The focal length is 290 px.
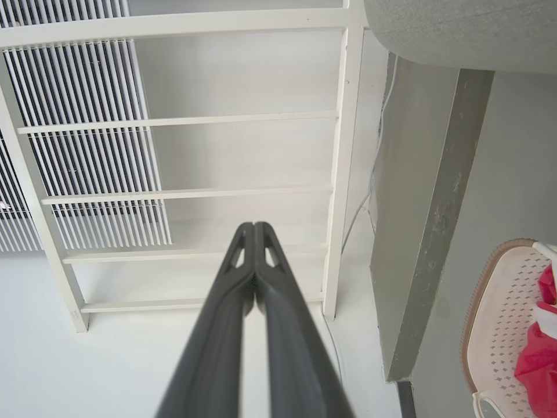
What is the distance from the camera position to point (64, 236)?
2.712 ft

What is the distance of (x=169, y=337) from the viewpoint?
926mm

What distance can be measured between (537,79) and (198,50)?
0.812m

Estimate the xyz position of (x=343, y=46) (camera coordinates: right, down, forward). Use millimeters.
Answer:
(152, -384, 678)

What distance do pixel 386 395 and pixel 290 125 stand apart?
3.062ft

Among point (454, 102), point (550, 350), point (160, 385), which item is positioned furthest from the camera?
point (160, 385)

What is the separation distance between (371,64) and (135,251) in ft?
3.086

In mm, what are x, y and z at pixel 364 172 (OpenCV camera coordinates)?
(303, -130, 1044)

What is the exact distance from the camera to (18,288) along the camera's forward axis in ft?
3.059

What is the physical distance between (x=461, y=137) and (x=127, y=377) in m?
1.144

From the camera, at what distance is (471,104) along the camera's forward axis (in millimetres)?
601

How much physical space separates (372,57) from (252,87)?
14.74 inches

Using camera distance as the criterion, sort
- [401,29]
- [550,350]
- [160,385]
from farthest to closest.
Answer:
[160,385], [550,350], [401,29]

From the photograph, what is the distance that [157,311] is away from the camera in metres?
0.951

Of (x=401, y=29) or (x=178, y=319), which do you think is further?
(x=178, y=319)

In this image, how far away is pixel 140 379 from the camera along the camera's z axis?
870 millimetres

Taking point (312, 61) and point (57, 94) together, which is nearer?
point (57, 94)

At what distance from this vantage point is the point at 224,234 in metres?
1.062

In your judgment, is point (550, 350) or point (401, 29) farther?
point (550, 350)

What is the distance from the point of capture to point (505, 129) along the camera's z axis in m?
0.567

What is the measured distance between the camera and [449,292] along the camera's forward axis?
0.750m

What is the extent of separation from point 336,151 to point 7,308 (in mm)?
1256

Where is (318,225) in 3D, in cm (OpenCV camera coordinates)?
(15.4, 6.2, 111.1)
